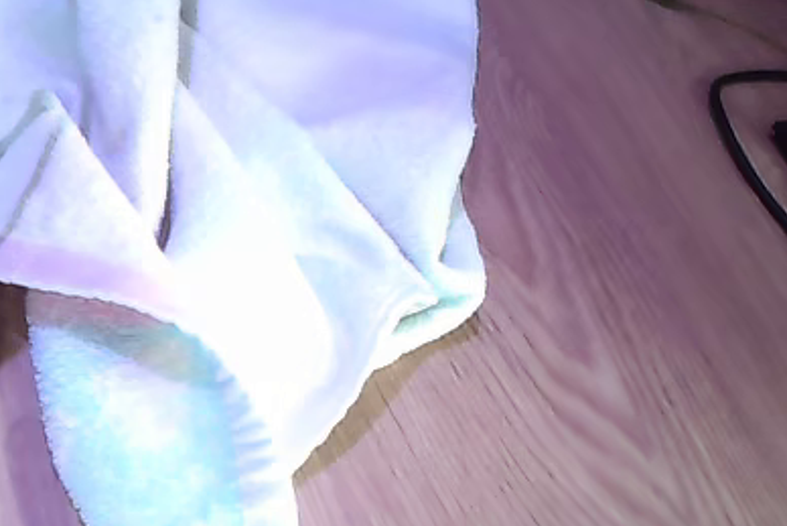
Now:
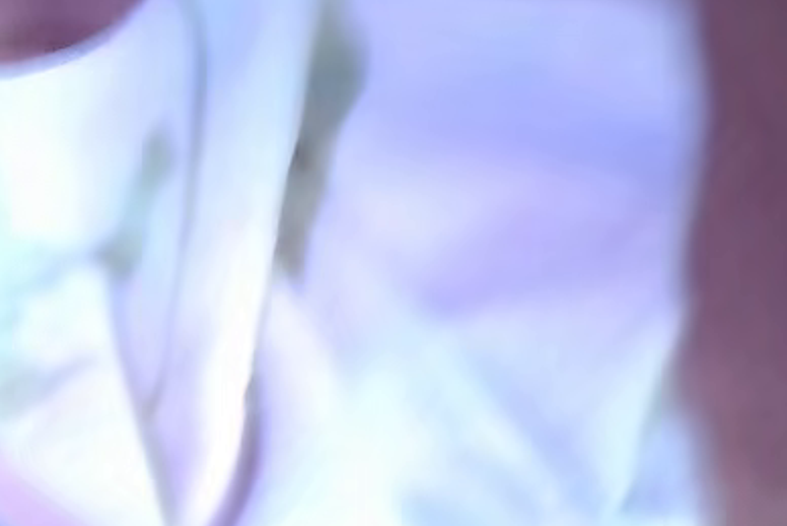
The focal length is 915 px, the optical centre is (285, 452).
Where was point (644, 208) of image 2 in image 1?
[445, 67]
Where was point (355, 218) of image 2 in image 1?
[230, 58]
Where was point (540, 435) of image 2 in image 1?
[381, 209]
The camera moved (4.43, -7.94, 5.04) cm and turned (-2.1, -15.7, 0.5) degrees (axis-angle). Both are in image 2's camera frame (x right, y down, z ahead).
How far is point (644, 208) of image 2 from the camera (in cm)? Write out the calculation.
In image 1: (445, 67)
Lens distortion: small
Corrected for the turn = (445, 67) rotated by (2.1, 15.7, -0.5) degrees = (725, -14)
Shift in y = -14 - 208 = -222 px
Pixels from centre = -14 - 452 = -466 px
Depth = (focal length * move down - pixels from centre * move ahead) / shift = (915 * (-7.94) - (-466) * 5.04) / (-222) = (-7265.1 - (-2348.64)) / (-222) = -4916.46 / (-222) = 22.1 cm
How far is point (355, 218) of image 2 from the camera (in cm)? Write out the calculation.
In image 1: (230, 58)
Lens distortion: small
Corrected for the turn = (230, 58) rotated by (2.1, 15.7, -0.5) degrees = (481, 8)
Shift in y = 8 - 218 = -210 px
Pixels from centre = 8 - 452 = -444 px
Depth = (focal length * move down - pixels from centre * move ahead) / shift = (915 * (-7.94) - (-444) * 5.04) / (-210) = (-7265.1 - (-2237.76)) / (-210) = -5027.34 / (-210) = 23.9 cm
